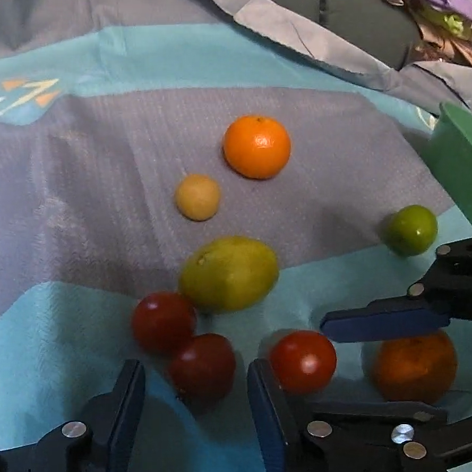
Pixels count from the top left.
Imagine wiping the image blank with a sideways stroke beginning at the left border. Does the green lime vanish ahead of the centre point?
No.

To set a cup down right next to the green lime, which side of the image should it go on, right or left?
Right.

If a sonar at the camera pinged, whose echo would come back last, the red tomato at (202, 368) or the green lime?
The green lime.

